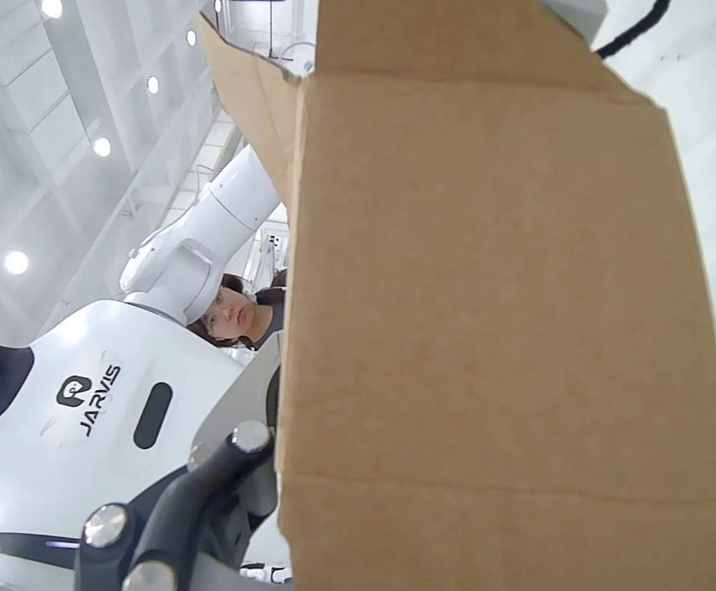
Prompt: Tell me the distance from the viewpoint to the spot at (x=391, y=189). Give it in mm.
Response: 71

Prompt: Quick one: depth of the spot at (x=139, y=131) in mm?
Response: 5471

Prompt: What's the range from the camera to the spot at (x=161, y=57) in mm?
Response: 5660

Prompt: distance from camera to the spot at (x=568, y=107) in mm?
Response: 79

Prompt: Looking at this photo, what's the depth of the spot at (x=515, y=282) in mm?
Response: 66

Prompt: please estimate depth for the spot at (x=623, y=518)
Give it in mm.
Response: 55

